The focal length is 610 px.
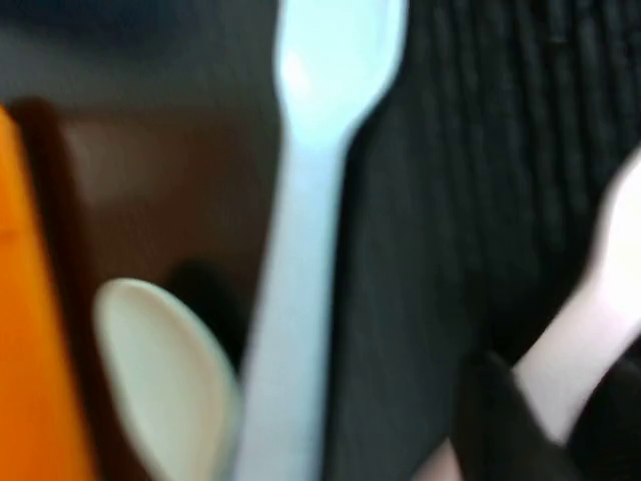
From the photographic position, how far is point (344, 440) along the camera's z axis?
8.2cm

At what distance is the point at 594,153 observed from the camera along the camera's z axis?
0.091m

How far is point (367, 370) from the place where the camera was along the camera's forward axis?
0.114m

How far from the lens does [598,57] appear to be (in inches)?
3.49

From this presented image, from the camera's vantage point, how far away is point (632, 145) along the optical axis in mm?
90

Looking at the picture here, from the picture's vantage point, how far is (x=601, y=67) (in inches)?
3.50

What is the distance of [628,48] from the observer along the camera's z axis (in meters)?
0.087

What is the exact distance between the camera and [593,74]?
0.293 ft

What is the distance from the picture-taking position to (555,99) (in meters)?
0.092
